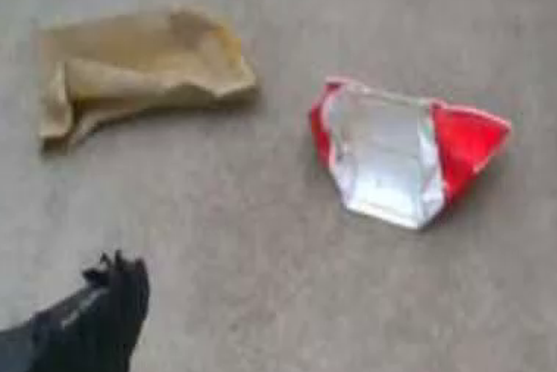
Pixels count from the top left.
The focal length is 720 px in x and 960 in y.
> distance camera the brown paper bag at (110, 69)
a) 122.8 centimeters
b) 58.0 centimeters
b
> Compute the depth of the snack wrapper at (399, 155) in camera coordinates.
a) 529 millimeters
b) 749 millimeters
a
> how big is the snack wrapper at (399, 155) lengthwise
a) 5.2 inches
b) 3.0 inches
a
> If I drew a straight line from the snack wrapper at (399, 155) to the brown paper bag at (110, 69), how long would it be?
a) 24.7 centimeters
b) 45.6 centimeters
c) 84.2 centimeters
a
